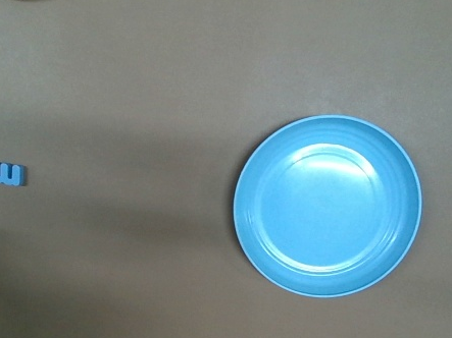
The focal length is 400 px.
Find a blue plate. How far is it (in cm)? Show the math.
Location: (328, 198)
Edge pixels: (234, 206), (420, 206)
Apparent span = 420 - 234 = 186 px
True span ≈ 19.6 cm
Distance from the camera = focal length · true span / apparent span = 400 · 19.6 / 186 = 42.2 cm
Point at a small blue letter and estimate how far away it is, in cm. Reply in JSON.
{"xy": [6, 173], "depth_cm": 44.3}
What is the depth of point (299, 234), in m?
0.442
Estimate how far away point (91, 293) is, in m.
0.477
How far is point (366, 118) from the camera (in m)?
0.419
